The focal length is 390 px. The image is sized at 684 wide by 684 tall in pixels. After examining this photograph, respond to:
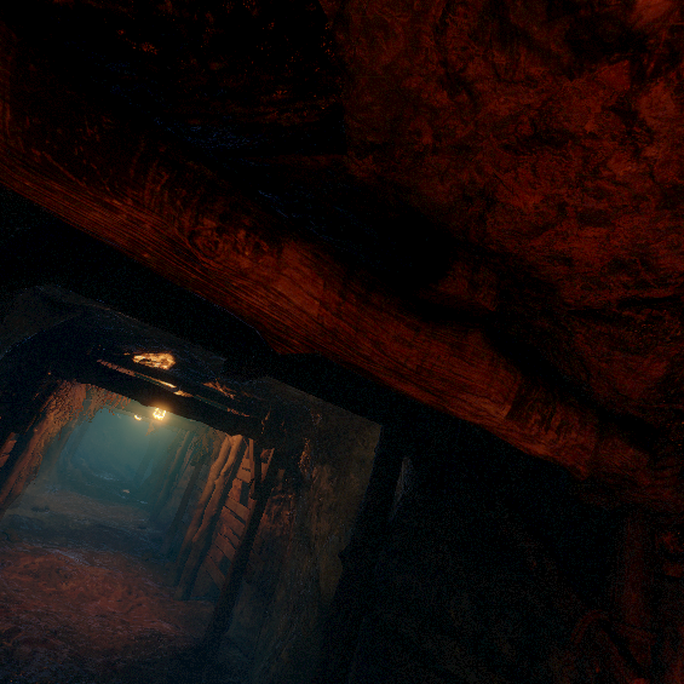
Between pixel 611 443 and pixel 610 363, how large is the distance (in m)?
0.48

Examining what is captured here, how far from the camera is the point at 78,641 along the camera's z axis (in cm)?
585

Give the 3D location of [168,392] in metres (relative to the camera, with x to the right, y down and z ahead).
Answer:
(-2.98, 0.89, 6.64)

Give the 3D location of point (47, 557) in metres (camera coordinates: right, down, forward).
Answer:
(-6.45, 4.74, 8.35)

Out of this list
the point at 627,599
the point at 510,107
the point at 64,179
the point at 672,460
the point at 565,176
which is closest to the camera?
the point at 64,179

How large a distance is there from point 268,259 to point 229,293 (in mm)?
187

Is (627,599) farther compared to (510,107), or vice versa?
(627,599)

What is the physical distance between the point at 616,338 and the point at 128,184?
2.23m

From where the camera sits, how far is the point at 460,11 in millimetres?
1106

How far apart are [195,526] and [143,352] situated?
18.4 feet

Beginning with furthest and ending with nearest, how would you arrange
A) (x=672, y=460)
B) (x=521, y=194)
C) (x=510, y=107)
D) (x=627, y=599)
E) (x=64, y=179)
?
(x=627, y=599) → (x=672, y=460) → (x=521, y=194) → (x=510, y=107) → (x=64, y=179)

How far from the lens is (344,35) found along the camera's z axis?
1.24 metres

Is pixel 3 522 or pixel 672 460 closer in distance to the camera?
pixel 672 460

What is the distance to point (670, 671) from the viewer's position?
7.44 feet

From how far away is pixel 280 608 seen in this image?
21.2 feet

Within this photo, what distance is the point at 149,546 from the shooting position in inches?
470

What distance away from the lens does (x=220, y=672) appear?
620 cm

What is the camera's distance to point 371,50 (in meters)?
1.26

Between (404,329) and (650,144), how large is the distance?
0.99 metres

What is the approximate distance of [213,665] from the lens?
6.18 m

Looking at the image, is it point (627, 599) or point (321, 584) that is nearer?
point (627, 599)

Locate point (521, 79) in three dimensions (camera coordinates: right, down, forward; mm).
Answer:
(543, -792, 1201)

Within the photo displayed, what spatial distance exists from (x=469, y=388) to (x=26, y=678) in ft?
22.3
